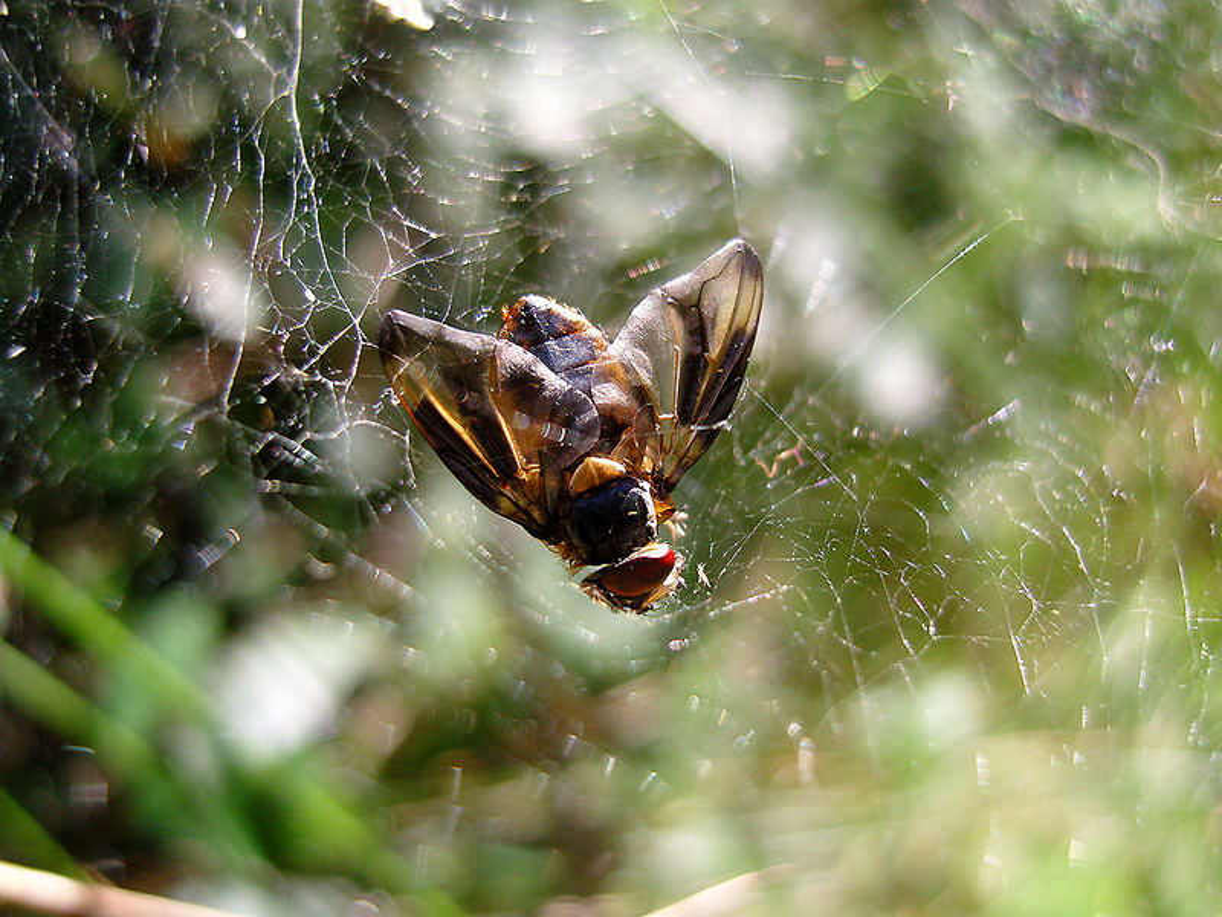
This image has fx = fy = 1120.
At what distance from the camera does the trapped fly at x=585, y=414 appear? 1.5 inches
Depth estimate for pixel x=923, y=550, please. 1.9 inches
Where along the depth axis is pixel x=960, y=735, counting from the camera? 2.0 inches
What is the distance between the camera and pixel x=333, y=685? 2.0 inches
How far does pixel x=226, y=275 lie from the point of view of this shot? 2.0 inches
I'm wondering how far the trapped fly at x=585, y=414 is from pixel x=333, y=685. 0.8 inches
